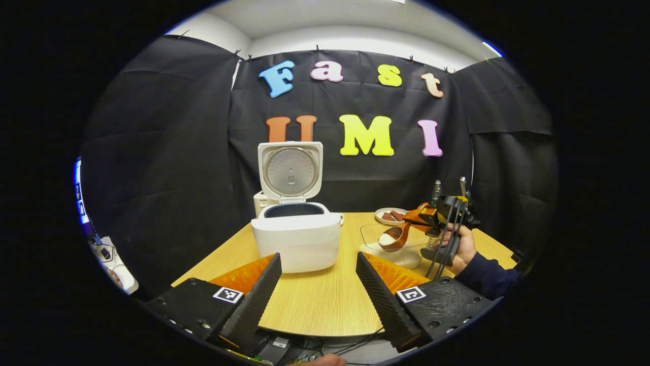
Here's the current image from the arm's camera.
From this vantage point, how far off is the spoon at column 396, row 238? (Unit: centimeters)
about 35.7 cm

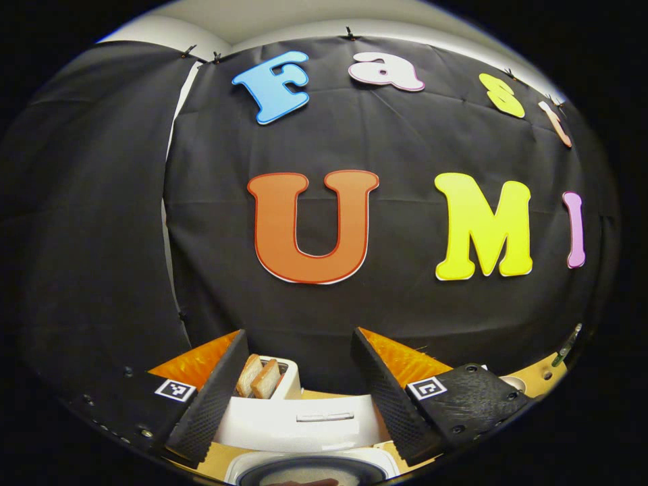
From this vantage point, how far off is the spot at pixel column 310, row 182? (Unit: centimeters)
about 49.1 cm

